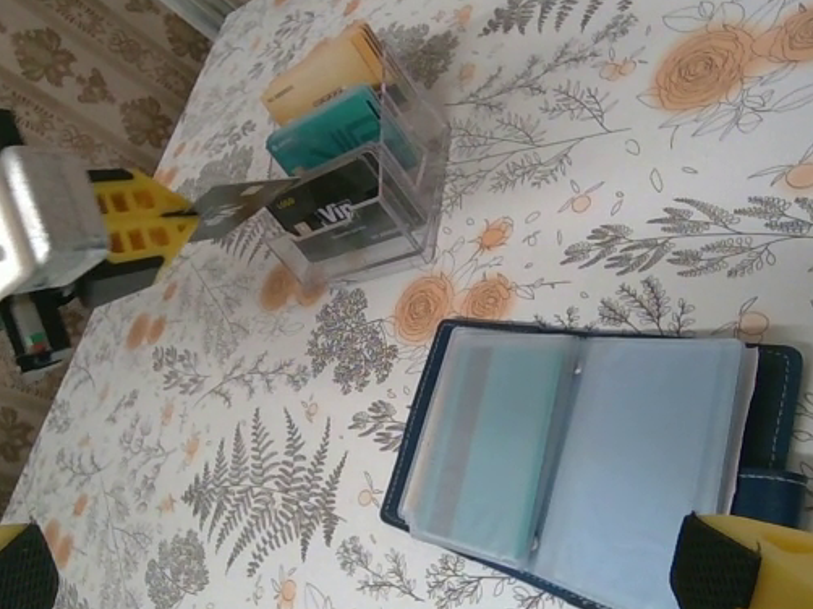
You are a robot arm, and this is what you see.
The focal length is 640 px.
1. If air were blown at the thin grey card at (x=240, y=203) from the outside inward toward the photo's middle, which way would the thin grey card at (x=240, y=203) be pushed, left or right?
right
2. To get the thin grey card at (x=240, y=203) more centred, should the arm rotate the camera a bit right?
no
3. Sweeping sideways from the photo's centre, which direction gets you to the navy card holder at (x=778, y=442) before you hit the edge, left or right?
right
